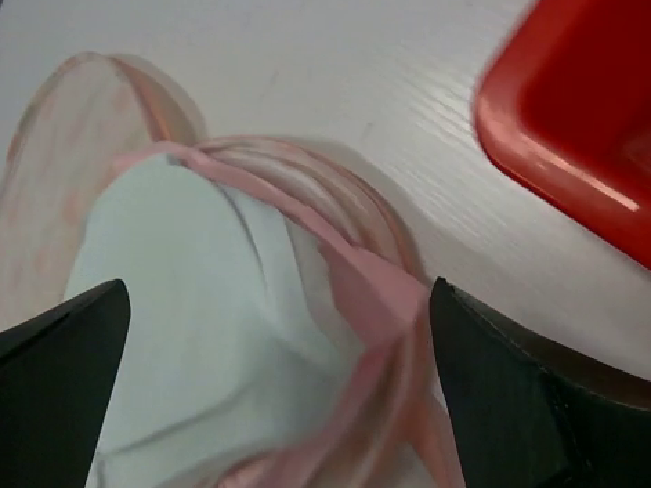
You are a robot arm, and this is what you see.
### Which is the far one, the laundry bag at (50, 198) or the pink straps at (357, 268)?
the laundry bag

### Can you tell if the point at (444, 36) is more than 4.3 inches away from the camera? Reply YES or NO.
YES

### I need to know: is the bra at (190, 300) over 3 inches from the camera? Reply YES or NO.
YES

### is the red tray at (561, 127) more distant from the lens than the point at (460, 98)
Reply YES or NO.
NO

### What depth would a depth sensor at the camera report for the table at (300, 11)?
10.5 inches

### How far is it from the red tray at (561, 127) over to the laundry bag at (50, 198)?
12.3 inches

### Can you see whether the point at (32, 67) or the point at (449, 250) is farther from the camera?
the point at (32, 67)

